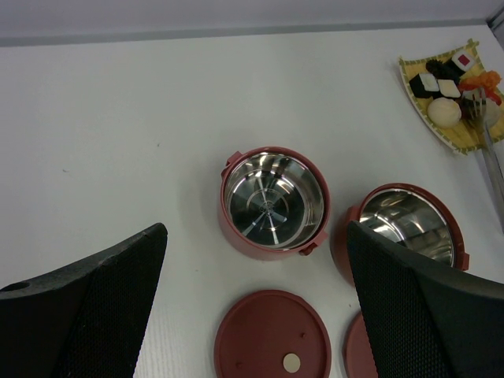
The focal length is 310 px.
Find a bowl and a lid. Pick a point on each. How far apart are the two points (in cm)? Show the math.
Bowl: at (273, 209), depth ≈ 44.4 cm
Lid: at (272, 335), depth ≈ 38.8 cm
Offset in the image plane ≈ 15.6 cm
Depth offset = 44.4 − 38.8 = 5.6 cm
Straight-line distance = √(offset in the image plane² + depth offset²) = √(15.6² + 5.6²) = 16.6 cm
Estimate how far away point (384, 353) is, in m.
0.104
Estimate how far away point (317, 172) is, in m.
0.417
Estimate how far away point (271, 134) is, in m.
0.502
